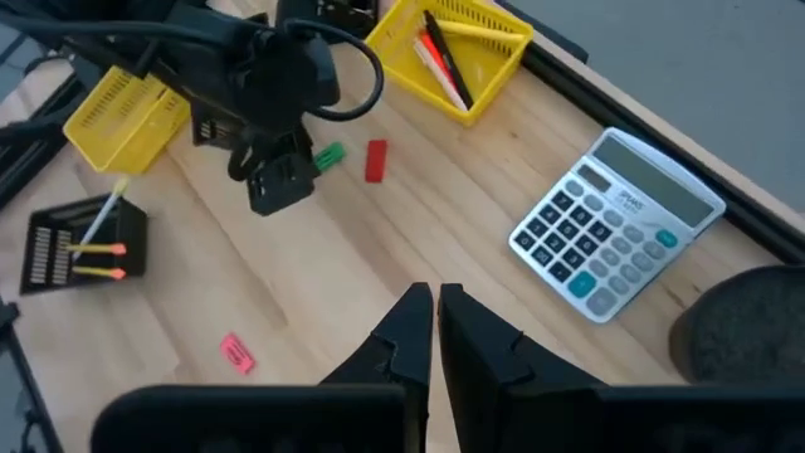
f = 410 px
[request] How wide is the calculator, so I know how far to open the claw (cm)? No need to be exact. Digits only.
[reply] 15
